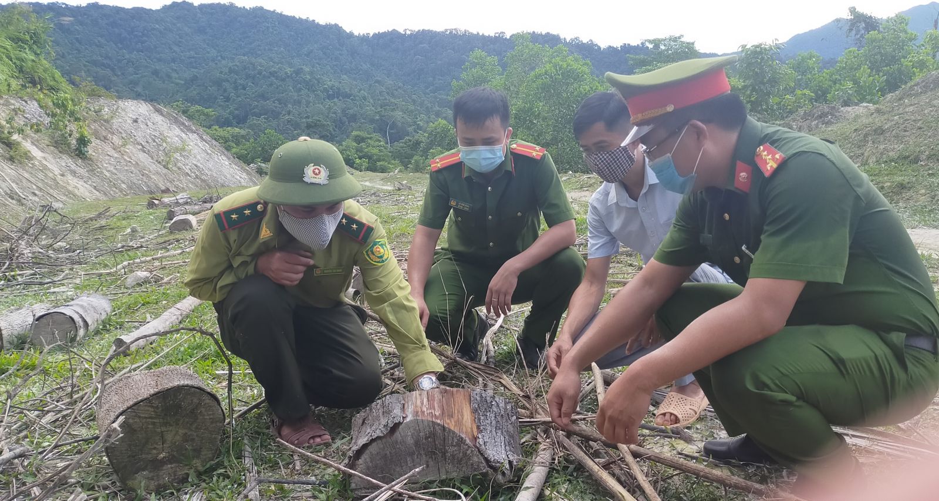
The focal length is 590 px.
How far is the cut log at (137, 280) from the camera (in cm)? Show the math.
Opposite edges: (124, 282), (154, 273)
Real size ≈ 32.9 cm
Size in the image = √((154 - 124)² + (282 - 273)²) = 31 px
Distance = focal length × real size / size in the image = 590 × 32.9 / 31 = 626.2 cm
